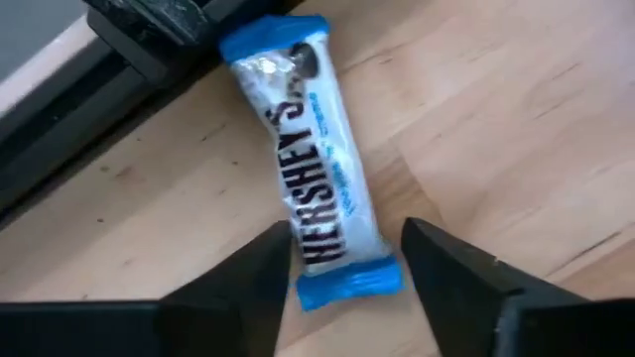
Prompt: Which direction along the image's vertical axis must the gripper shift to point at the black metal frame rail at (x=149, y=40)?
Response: I'd say up.

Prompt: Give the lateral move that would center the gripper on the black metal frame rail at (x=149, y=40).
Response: That's 60 millimetres to the left.

